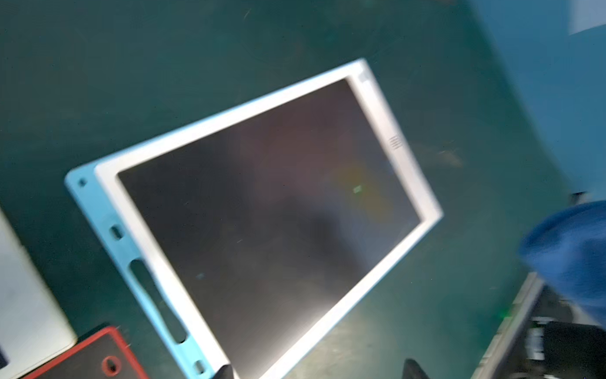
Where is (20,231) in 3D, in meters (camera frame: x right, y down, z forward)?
(-0.159, 0.022, 0.173)

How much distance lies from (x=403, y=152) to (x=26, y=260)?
1.003 ft

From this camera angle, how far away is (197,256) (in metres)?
0.207

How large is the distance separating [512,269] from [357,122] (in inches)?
10.55

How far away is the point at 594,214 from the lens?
149 millimetres

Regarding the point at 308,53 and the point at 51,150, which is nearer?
the point at 51,150

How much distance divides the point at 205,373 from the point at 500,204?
37.7 centimetres

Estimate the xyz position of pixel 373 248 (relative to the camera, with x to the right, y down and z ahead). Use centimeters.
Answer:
(6.6, 5.3, 26.9)

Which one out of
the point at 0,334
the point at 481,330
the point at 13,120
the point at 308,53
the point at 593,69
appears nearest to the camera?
the point at 0,334

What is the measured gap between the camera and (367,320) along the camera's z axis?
0.825 feet

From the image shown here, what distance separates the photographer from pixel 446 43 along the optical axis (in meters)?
0.381

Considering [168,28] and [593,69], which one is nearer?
[168,28]

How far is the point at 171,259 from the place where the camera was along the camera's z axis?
20.0cm

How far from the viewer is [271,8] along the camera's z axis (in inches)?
10.87

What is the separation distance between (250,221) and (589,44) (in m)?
0.528

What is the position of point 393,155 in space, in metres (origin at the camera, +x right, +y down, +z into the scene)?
(0.095, -0.032, 0.302)

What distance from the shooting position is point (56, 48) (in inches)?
7.85

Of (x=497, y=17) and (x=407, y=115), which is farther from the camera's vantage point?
(x=497, y=17)

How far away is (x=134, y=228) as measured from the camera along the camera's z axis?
19.5cm

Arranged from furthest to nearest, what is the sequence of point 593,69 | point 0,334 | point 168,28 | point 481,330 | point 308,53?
point 593,69, point 481,330, point 308,53, point 168,28, point 0,334

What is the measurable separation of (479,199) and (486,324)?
136mm

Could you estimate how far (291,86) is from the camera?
10.54 inches

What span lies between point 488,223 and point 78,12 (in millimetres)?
431
